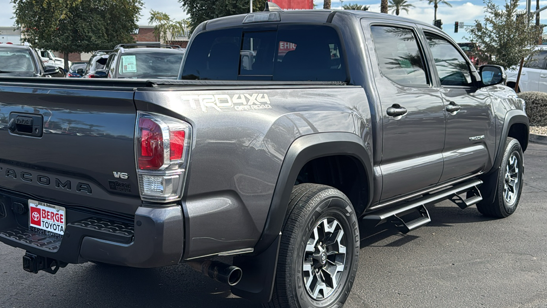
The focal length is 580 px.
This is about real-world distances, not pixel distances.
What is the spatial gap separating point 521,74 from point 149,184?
16015 mm

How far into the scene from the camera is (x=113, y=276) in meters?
4.43

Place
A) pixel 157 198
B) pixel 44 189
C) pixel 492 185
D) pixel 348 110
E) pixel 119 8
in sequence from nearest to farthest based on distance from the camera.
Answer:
pixel 157 198, pixel 44 189, pixel 348 110, pixel 492 185, pixel 119 8

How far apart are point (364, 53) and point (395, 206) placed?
128 cm

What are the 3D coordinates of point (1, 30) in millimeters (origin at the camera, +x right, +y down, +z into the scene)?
(-31908, -14484, 66152)

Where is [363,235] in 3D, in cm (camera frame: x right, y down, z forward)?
(86, 77, 564)

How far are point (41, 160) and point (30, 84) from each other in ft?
1.43

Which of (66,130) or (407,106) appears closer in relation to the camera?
(66,130)

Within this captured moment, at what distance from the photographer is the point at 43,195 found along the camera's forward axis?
3283 millimetres

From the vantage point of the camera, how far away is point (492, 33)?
14853 millimetres

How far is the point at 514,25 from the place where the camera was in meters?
14.4

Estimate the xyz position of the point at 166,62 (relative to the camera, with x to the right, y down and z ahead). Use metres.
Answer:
(-2.06, -1.77, 11.11)

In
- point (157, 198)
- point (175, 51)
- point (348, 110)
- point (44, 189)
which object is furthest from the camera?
point (175, 51)

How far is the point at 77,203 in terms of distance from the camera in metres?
3.13

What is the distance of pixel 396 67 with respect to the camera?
4.55 meters

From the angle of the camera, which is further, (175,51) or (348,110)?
(175,51)

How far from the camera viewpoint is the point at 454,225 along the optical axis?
6161 millimetres

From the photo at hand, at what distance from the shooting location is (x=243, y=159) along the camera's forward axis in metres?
3.04

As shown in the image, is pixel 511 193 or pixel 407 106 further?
pixel 511 193

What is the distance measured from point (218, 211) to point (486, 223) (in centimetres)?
412

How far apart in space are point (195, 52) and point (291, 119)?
1.98m

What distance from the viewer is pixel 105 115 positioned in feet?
9.37

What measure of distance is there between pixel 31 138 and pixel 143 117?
2.90 feet
